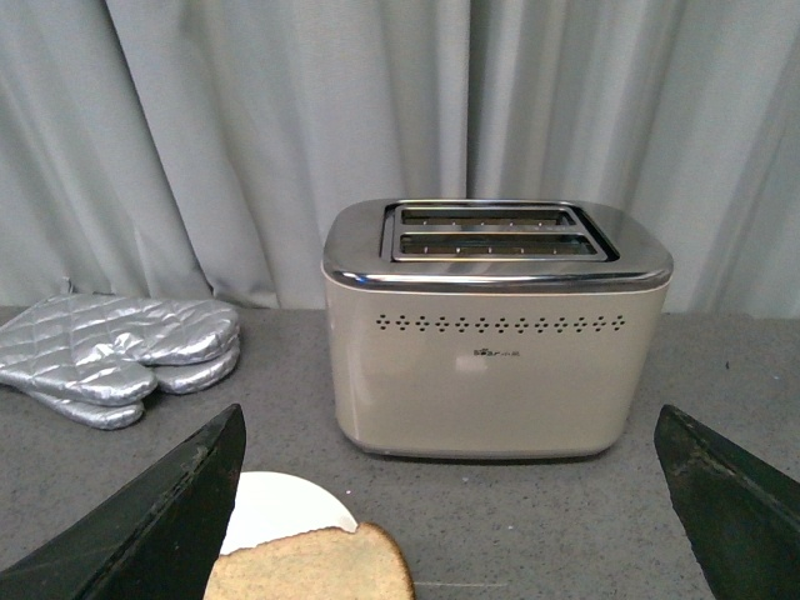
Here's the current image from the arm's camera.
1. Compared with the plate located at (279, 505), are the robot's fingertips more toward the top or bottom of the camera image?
Top
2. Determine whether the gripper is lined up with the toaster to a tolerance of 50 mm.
No
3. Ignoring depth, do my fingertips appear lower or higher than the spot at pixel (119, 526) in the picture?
Higher
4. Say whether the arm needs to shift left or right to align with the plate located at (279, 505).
Left
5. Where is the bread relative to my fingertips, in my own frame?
Left 52 mm; down 228 mm; forward 114 mm
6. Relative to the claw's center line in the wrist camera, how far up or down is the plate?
Down 243 mm
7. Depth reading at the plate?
368 mm
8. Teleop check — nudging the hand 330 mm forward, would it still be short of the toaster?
No
